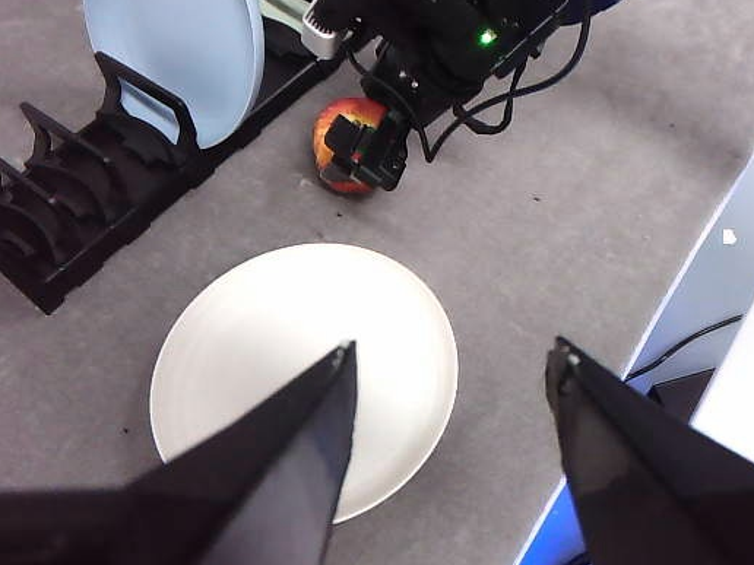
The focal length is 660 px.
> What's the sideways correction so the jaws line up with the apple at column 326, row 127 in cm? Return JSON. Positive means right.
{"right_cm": -10.1}
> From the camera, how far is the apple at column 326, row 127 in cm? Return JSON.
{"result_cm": 52.3}
